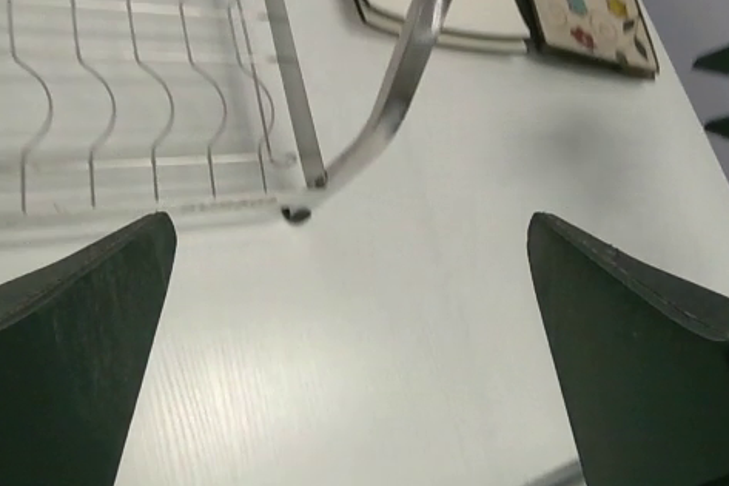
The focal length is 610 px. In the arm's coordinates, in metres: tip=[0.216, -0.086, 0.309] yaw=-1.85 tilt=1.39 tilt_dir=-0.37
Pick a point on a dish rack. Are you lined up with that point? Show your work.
Dish rack: at (79, 51)
Where the gripper would land, going straight down: (147, 376)
Gap right in the image ≈ -0.086 m
Gap up in the image ≈ 0.220 m
Image right, in the arm's axes = (cos(yaw), sin(yaw)) = (cos(-1.85), sin(-1.85)) = (-0.276, -0.961)
Image up, in the arm's axes = (-sin(yaw), cos(yaw)) = (0.961, -0.276)
Move = gap right * image right + gap up * image up = -0.086 * (-0.276, -0.961) + 0.220 * (0.961, -0.276) = (0.235, 0.022) m
Goal = tip + move = (0.216, -0.086) + (0.235, 0.022) = (0.451, -0.064) m
Length of the move = sqrt(0.235^2 + 0.022^2) = 0.236 m
Lined up (within 0.02 m)? 0.236 >= 0.02, so no
